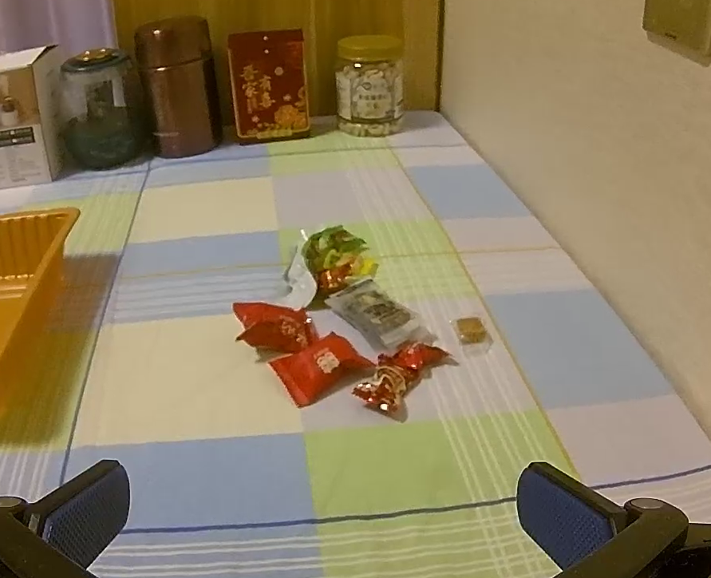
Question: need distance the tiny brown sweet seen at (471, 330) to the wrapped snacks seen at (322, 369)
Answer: The tiny brown sweet seen at (471, 330) and the wrapped snacks seen at (322, 369) are 13.1 centimeters apart.

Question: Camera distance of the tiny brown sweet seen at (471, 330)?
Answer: The tiny brown sweet seen at (471, 330) lies at roughly 48.2 centimeters from the camera.

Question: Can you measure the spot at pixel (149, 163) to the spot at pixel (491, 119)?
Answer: The segment joining the spot at pixel (149, 163) and the spot at pixel (491, 119) has a length of 48.5 centimeters.

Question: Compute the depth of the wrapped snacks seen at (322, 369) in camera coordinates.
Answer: The distance between the lens and the wrapped snacks seen at (322, 369) is 43.3 centimeters.

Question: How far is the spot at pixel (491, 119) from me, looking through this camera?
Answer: The camera sees the spot at pixel (491, 119) at a depth of 77.6 centimeters.

